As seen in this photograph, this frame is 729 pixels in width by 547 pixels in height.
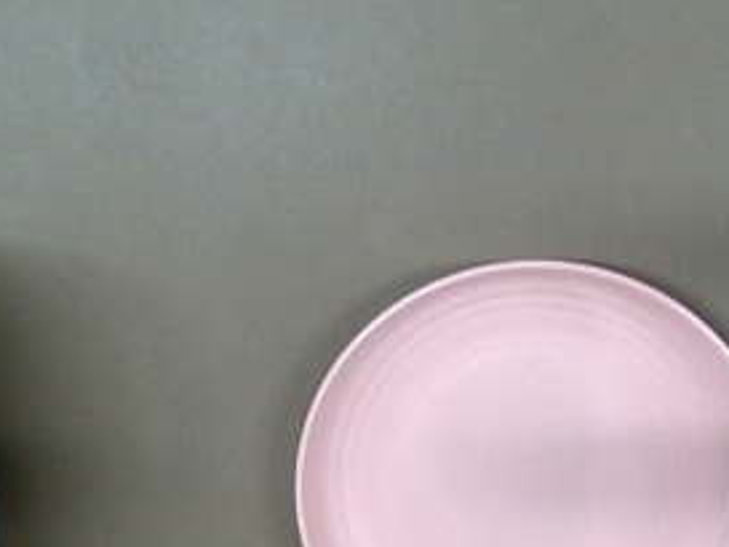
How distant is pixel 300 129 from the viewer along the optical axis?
16.96 inches

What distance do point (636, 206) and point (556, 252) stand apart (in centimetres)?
3.7

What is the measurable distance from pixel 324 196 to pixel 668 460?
0.594 feet

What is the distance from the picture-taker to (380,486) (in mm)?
443

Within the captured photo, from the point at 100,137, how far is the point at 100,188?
0.020 meters

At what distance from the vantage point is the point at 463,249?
0.428 metres

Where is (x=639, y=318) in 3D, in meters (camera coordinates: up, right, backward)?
(-0.018, 0.112, -0.413)

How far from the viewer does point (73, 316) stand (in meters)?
0.456

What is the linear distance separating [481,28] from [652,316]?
13.1 centimetres

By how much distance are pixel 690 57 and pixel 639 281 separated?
8.9 cm

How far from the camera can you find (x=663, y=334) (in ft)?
1.351

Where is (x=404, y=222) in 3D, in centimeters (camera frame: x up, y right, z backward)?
(2.0, 1.7, -43.0)

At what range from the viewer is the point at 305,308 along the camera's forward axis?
441 mm

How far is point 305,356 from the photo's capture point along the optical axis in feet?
1.458

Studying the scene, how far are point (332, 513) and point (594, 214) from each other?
167 millimetres

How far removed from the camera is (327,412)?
0.429 meters

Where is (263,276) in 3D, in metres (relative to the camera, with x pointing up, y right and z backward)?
(-0.002, -0.041, -0.442)

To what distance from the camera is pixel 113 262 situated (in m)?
0.450
